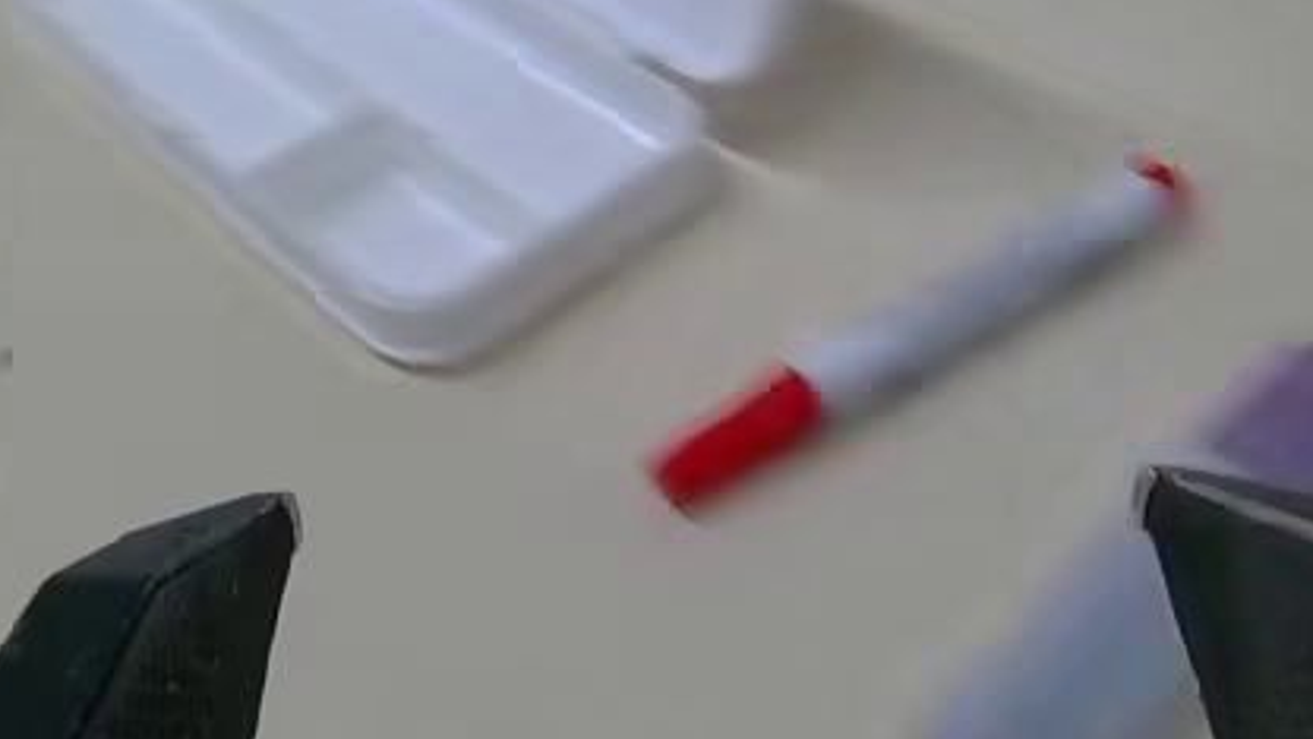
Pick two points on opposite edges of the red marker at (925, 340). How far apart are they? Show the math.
Physical span ≈ 1.5 cm
Endpoints: (903, 301), (942, 370)
Span in pixels = √((942 − 903)² + (370 − 301)²) = 79 px
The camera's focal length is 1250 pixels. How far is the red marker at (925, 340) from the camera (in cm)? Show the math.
Distance = focal length × physical span ÷ span in pixels = 1250 × 1.5 ÷ 79 = 23.7 cm
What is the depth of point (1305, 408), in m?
0.209
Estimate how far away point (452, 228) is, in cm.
26.1
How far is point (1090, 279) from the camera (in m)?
0.250
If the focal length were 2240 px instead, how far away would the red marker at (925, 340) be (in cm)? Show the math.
Distance = focal length × physical span ÷ span in pixels = 2240 × 1.5 ÷ 79 = 42.5 cm
